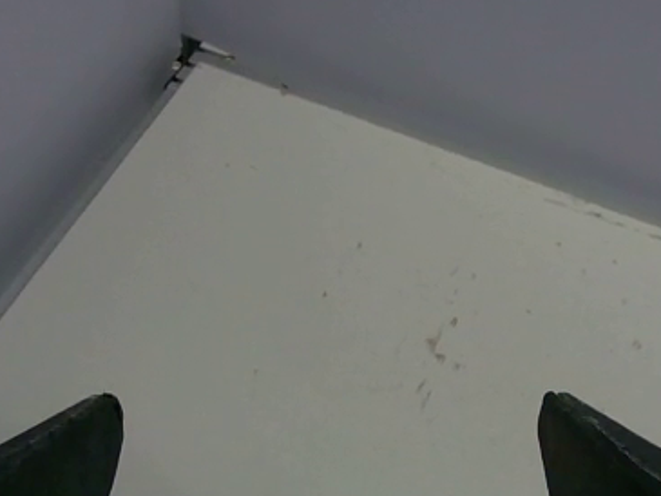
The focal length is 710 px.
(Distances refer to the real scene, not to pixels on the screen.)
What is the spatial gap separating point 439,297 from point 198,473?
0.789ft

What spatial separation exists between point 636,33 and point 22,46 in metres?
0.486

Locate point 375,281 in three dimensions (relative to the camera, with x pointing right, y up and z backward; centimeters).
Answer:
(3.8, -2.8, -58.0)

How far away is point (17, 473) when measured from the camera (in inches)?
4.04

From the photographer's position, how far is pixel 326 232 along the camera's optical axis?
1.987ft

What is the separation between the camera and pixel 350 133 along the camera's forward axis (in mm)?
696

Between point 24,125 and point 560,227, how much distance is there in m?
0.465

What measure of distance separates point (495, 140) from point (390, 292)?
23.6cm

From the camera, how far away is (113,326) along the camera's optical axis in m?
0.513

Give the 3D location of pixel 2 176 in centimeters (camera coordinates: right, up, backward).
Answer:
(-23.6, 5.1, -52.8)

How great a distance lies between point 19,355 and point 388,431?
0.258m

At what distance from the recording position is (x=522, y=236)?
0.645m

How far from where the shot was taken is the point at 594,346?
57.4 centimetres

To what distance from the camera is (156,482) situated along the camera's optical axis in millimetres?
445

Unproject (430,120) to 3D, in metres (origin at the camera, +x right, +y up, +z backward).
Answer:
(0.103, 0.129, -0.724)

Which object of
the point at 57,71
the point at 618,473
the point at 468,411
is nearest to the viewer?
the point at 618,473

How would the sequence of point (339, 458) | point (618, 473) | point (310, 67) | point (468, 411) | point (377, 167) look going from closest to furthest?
point (618, 473), point (339, 458), point (468, 411), point (377, 167), point (310, 67)

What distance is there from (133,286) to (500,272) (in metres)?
0.305

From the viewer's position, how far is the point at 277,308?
547 millimetres

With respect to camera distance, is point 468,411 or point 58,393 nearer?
point 58,393

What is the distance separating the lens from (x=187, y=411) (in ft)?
1.573

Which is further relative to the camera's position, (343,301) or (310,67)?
(310,67)

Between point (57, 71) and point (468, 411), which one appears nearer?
point (468, 411)
